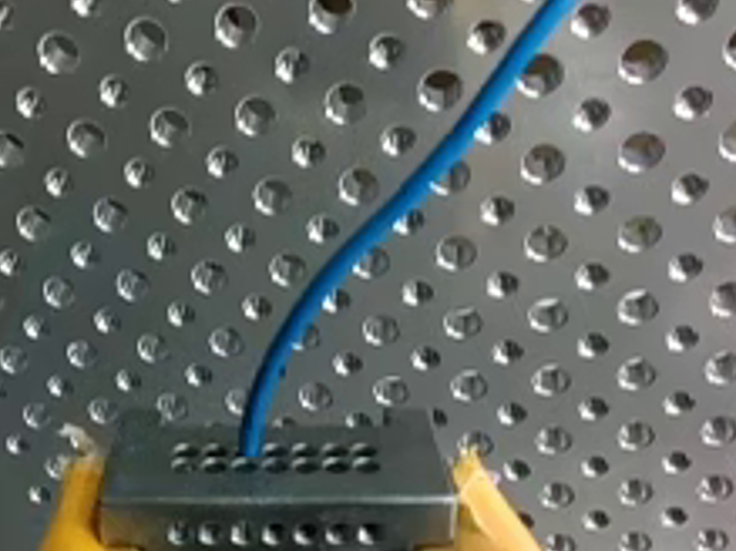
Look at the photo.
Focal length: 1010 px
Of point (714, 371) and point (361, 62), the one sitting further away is point (714, 371).
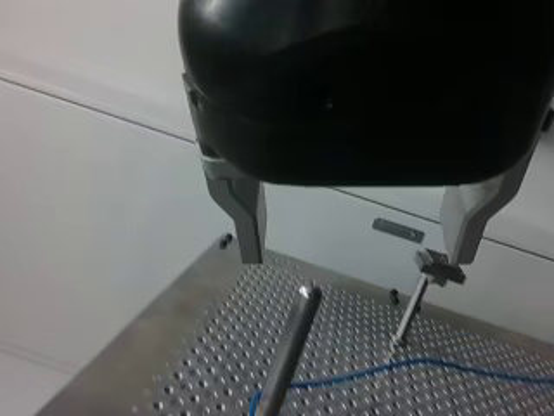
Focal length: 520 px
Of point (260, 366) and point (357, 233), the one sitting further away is point (357, 233).
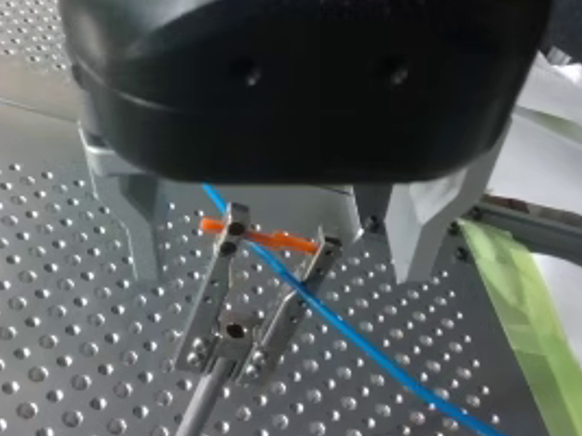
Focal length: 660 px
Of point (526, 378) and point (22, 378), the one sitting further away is point (526, 378).
